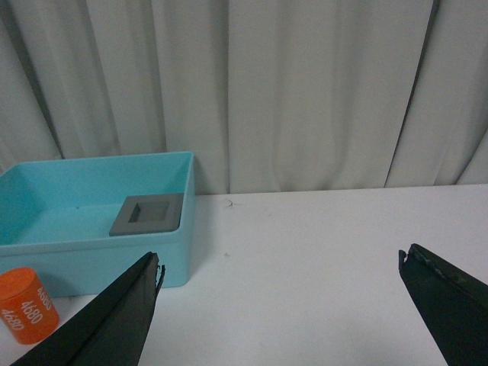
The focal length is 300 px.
Based on this wrist cam shot, is the orange cylinder left of where the TCP is now? Reply YES or NO.
Answer:
YES
In the tool frame, what's the up-or-down component of the offset to the orange cylinder from the tool axis? I need it in cm. Leave out the unit. Use signs: + is down.
Answer:
+22.0
Measured only along the gripper's pointing direction, how far away from the fingertips is the orange cylinder? I need it in cm. Leave out the unit.
Answer:
13.9
